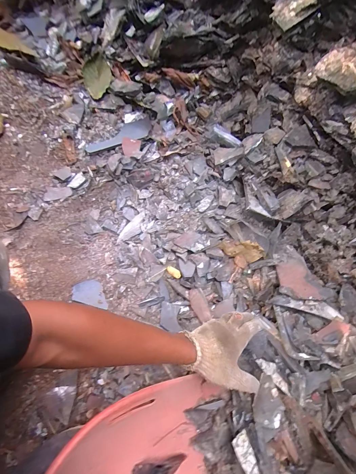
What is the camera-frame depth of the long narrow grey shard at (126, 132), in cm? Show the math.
Edges: (86, 146), (151, 126)
Physical span across the view ≈ 21.7 cm
Span in pixels = √((151 - 86)² + (146 - 126)²) = 68 px
Focal length ≈ 250 px
Distance = focal length × physical span / span in pixels = 250 × 21.7 / 68 = 79.8 cm
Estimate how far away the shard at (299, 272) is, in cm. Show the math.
Edges: (283, 245), (332, 298)
Physical span across the view ≈ 16.8 cm
Span in pixels = √((332 - 283)² + (298 - 245)²) = 72 px
Distance = focal length × physical span / span in pixels = 250 × 16.8 / 72 = 58.3 cm
